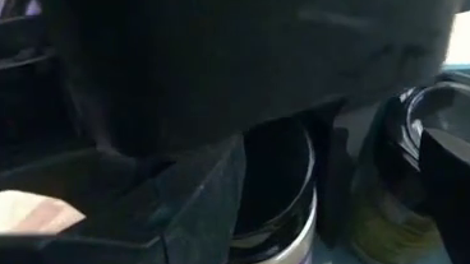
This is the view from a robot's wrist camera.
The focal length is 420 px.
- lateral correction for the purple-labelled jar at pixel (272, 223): left
